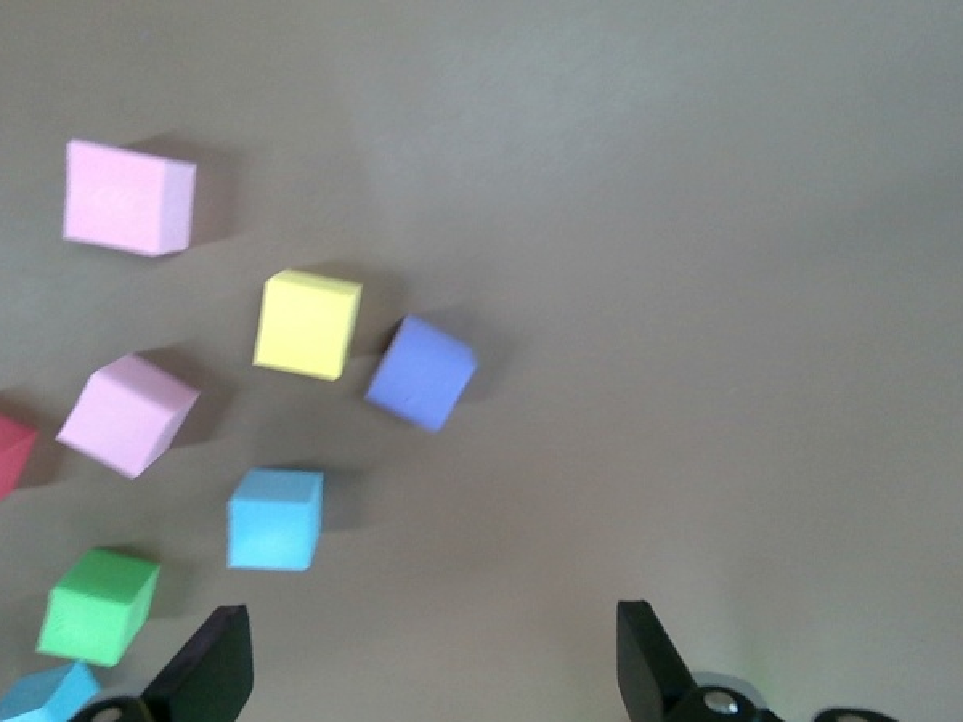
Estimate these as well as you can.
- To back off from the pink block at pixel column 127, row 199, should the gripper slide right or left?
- Right.
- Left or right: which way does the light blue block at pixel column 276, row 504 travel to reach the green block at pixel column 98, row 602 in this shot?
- Left.
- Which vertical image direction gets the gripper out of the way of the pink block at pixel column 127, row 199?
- Down.
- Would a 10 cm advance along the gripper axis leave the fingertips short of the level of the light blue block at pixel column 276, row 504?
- Yes.
